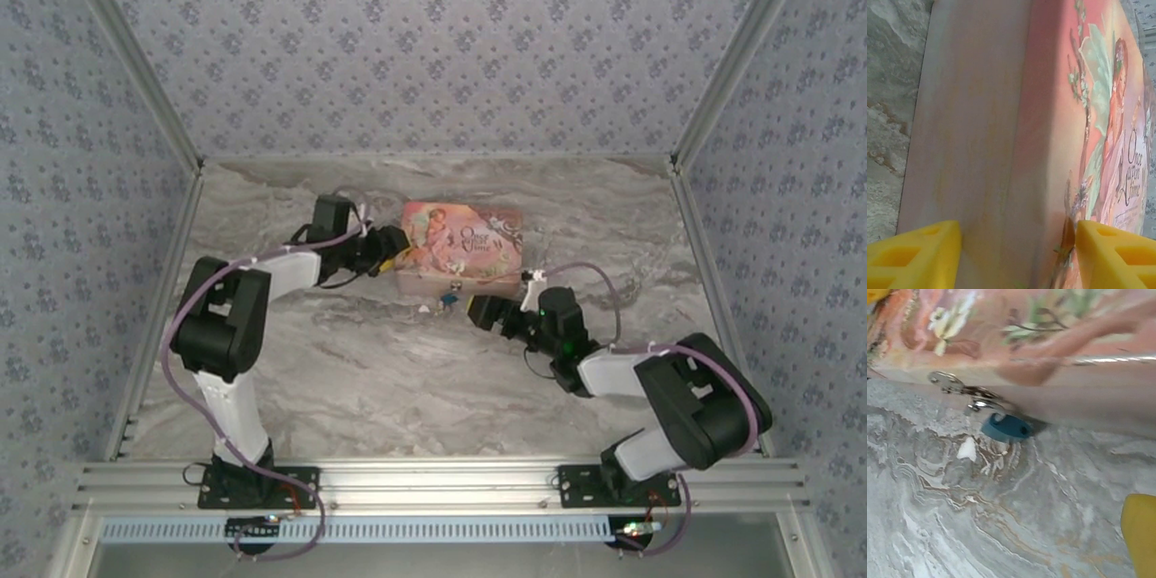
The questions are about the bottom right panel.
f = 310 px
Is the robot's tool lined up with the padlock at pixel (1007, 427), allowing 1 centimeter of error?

no

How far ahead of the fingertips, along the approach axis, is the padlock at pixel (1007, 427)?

approx. 0.08 meters

